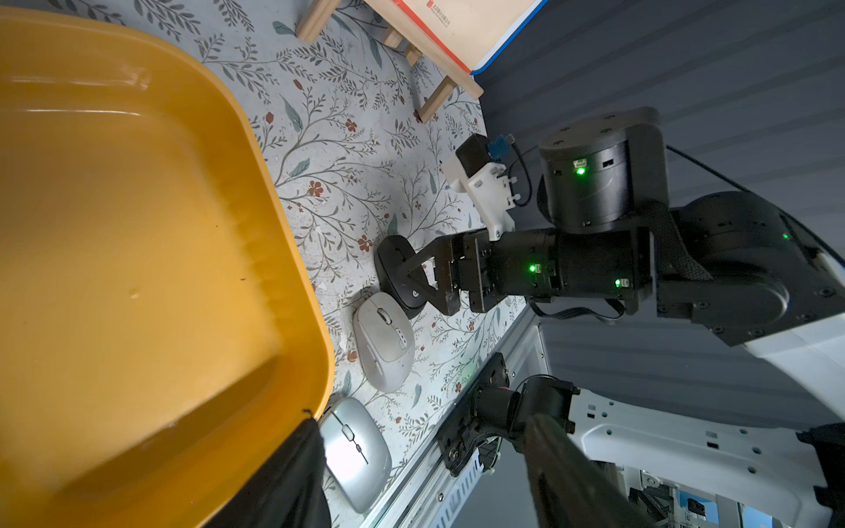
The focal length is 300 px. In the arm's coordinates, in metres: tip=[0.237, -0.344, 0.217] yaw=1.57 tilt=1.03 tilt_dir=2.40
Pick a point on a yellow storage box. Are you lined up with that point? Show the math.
Yellow storage box: at (137, 251)
Going straight down, the gripper lands at: (227, 375)
Error right in the picture ≈ -0.062 m
Error up in the picture ≈ 0.077 m
Picture right, in the arm's axes = (cos(yaw), sin(yaw)) = (cos(1.57), sin(1.57)) = (0.001, 1.000)
Picture up, in the arm's axes = (-sin(yaw), cos(yaw)) = (-1.000, 0.001)
Move = error right * picture right + error up * picture up = -0.062 * (0.001, 1.000) + 0.077 * (-1.000, 0.001) = (-0.077, -0.062) m
New position = tip + move = (0.237, -0.344) + (-0.077, -0.062) = (0.160, -0.406) m
Length of the move = sqrt((-0.077)^2 + (-0.062)^2) = 0.099 m
Lined up (within 0.02 m)? 0.099 >= 0.02, so no
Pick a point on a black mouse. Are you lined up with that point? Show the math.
Black mouse: at (394, 269)
Going straight down, the gripper lands at: (227, 375)
Error right in the picture ≈ 0.143 m
Error up in the picture ≈ 0.093 m
Picture right, in the arm's axes = (cos(yaw), sin(yaw)) = (cos(1.57), sin(1.57)) = (0.001, 1.000)
Picture up, in the arm's axes = (-sin(yaw), cos(yaw)) = (-1.000, 0.001)
Move = error right * picture right + error up * picture up = 0.143 * (0.001, 1.000) + 0.093 * (-1.000, 0.001) = (-0.093, 0.143) m
New position = tip + move = (0.237, -0.344) + (-0.093, 0.143) = (0.144, -0.201) m
Length of the move = sqrt((-0.093)^2 + 0.143^2) = 0.171 m
Lined up (within 0.02 m)? 0.171 >= 0.02, so no
